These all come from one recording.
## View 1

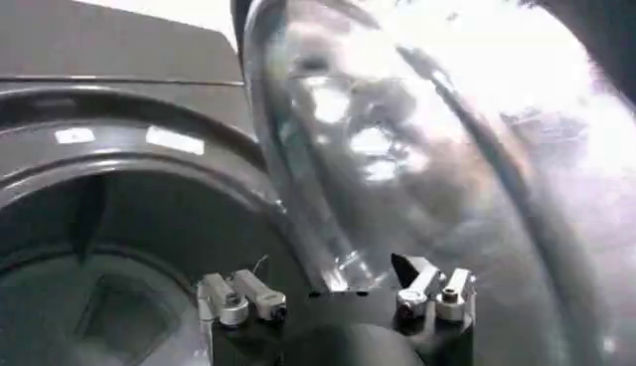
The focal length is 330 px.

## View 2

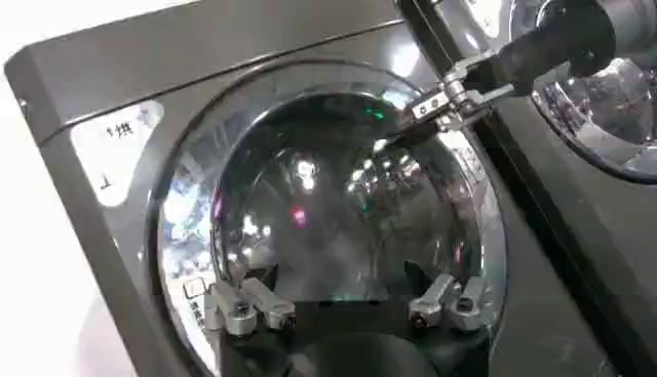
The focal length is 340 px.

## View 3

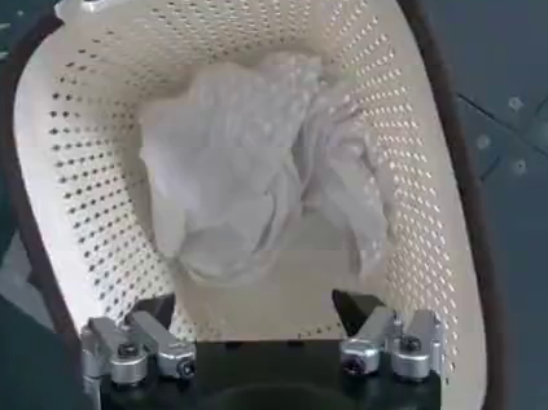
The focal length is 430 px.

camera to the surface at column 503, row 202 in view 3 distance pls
approx. 346 millimetres

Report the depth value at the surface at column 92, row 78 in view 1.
approx. 388 millimetres

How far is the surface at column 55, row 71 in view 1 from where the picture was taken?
approx. 361 millimetres

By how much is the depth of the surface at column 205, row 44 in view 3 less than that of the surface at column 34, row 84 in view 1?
67 millimetres

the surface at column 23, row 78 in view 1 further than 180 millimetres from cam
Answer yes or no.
yes

